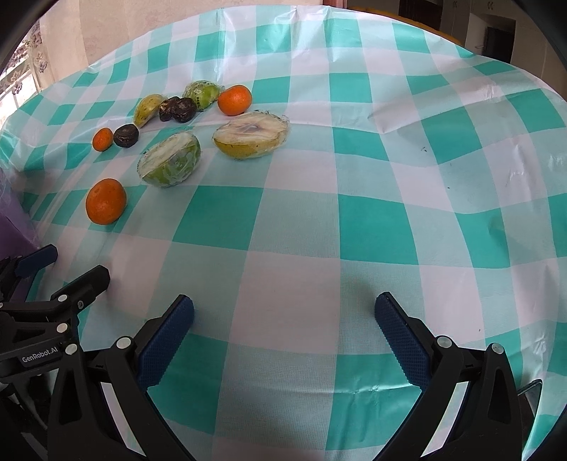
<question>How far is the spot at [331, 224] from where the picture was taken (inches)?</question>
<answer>5.9 in</answer>
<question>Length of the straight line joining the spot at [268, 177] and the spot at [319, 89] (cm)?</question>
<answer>18.3 cm</answer>
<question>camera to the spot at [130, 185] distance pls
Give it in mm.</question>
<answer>180 mm</answer>
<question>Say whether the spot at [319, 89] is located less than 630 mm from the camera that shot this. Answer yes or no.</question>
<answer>Yes</answer>
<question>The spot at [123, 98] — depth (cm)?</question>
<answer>27.3 cm</answer>
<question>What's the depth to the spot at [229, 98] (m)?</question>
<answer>0.227 m</answer>
